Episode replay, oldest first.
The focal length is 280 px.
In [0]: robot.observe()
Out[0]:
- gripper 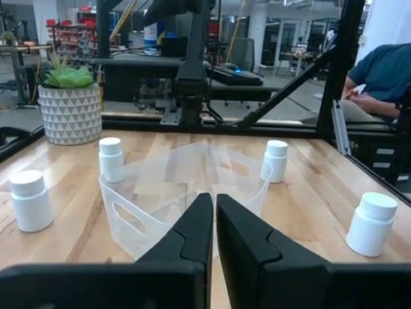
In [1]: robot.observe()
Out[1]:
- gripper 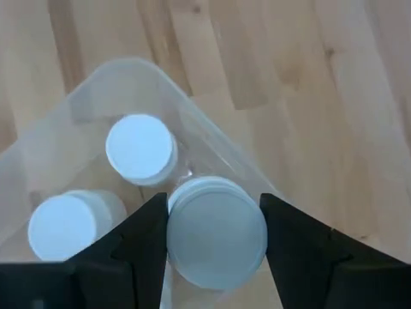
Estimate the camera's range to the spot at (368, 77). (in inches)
9.6 inches.
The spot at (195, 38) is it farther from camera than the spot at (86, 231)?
Yes.
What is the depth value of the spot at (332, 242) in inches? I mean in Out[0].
14.4 inches.
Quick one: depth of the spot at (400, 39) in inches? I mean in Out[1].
9.8 inches.
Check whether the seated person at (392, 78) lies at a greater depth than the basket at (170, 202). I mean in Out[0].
Yes.
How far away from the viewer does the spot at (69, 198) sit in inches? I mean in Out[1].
5.4 inches.
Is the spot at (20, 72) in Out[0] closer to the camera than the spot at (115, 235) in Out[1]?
No.
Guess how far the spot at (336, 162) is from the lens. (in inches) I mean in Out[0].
25.1 inches.
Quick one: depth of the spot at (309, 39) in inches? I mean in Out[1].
9.5 inches.
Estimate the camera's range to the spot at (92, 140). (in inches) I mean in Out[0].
26.3 inches.
